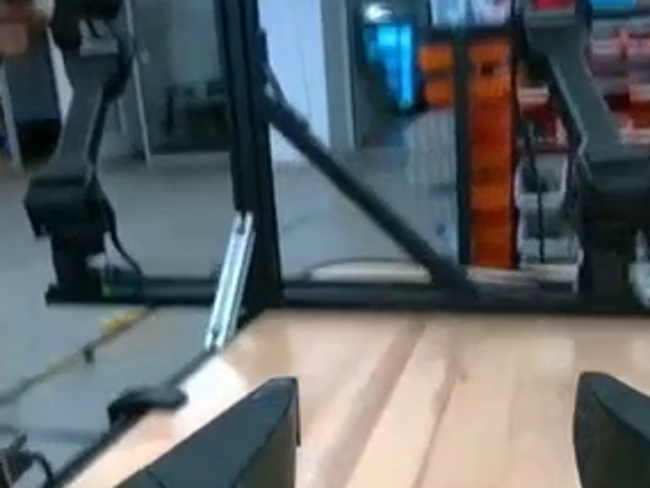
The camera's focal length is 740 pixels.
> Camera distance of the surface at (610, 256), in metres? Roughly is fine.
0.71 m
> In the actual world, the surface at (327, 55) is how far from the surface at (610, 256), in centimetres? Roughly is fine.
486 cm
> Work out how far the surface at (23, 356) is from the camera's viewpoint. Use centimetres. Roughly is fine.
291 cm
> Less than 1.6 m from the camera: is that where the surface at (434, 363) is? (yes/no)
yes
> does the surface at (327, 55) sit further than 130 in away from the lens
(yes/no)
yes
